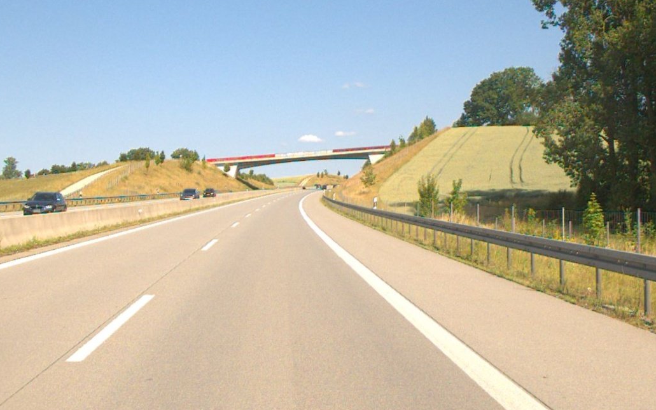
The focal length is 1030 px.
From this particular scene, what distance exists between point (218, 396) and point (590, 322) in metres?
6.40

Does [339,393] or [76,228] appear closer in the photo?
[339,393]

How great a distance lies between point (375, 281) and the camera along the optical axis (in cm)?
1827

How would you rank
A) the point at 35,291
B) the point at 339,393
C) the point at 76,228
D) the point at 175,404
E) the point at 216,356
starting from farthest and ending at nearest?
the point at 76,228 > the point at 35,291 > the point at 216,356 > the point at 339,393 > the point at 175,404

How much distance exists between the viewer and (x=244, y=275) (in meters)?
19.0

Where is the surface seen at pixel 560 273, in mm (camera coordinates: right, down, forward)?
(4316, 1210, 19331)

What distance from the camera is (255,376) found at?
8640mm

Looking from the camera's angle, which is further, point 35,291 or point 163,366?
point 35,291

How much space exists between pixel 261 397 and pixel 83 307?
21.1ft

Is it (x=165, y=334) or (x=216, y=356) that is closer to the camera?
(x=216, y=356)

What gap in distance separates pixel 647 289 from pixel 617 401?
8657 millimetres

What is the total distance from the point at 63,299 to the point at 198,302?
1.94 m

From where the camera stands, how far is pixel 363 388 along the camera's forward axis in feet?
26.9

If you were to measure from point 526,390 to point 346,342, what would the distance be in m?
2.77

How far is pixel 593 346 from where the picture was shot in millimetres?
10653

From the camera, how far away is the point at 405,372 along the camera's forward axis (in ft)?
30.0

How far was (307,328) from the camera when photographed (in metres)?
11.7

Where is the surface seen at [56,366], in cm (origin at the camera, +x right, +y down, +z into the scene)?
(-238, 135, 896)

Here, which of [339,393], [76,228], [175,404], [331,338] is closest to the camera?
[175,404]

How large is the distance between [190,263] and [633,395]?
48.7 feet

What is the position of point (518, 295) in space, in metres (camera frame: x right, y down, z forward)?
(2.94, 1.33, 16.01)

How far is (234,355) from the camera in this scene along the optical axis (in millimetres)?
9701

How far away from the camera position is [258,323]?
12180mm
